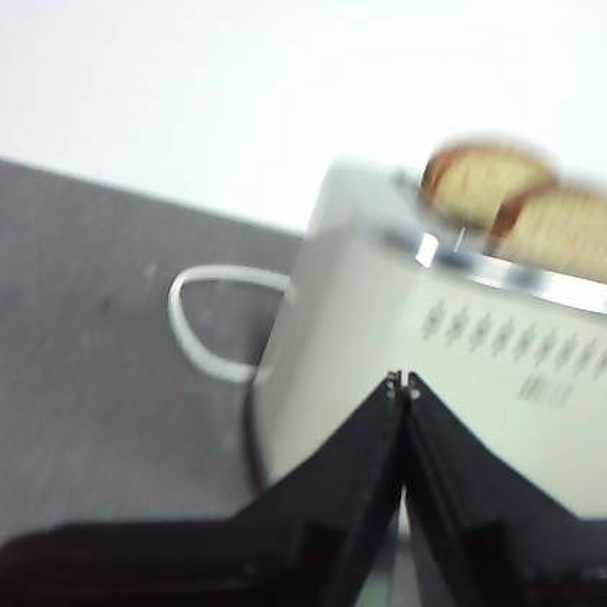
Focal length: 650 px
Viewing this photo on a small screen that starts at the top and scrolls down, which of the toaster at pixel (507, 377) or the bread at pixel (576, 235) comes into view first?
=> The bread
Should the operator aim the camera further left or right to frame the toaster at pixel (507, 377) in the middle?
=> Right
If the left and right halves of the photo were swapped, would the bread at pixel (576, 235) end up in the left half?
=> Yes
